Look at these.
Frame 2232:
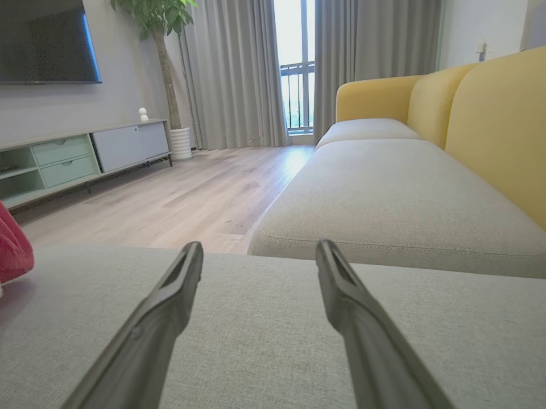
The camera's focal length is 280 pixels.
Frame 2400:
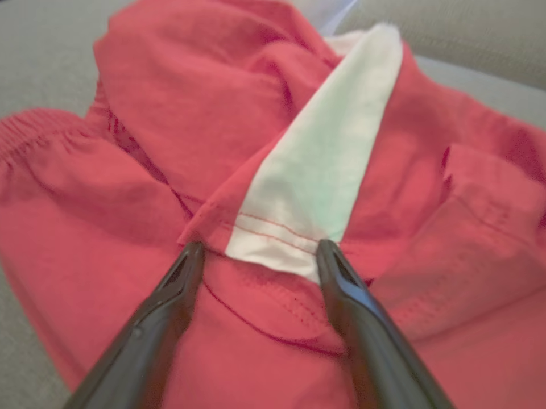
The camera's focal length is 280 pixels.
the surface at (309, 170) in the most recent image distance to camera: 0.10 m.
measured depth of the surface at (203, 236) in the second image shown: 0.10 m.
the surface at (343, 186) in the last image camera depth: 0.11 m.
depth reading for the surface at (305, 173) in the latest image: 0.10 m.
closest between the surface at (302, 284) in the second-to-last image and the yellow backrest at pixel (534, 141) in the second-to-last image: The surface at (302, 284) in the second-to-last image.
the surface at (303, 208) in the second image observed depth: 0.10 m.
